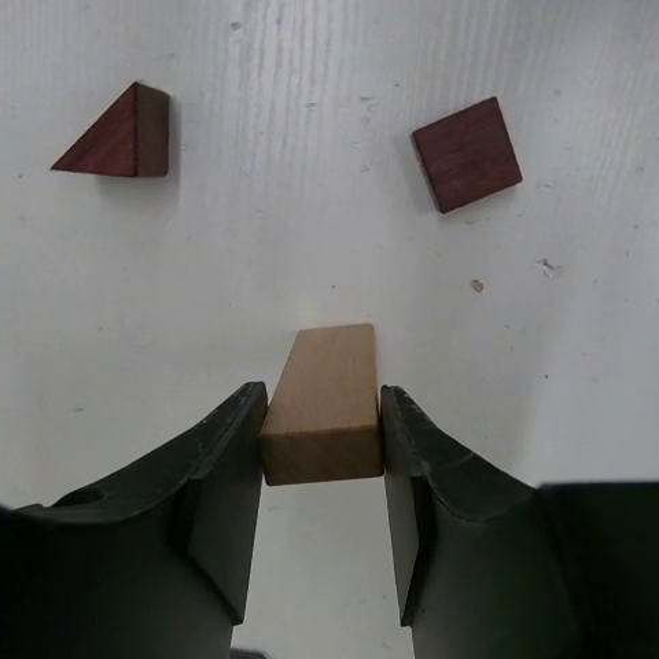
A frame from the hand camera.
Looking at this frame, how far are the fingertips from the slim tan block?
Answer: 2.2 cm.
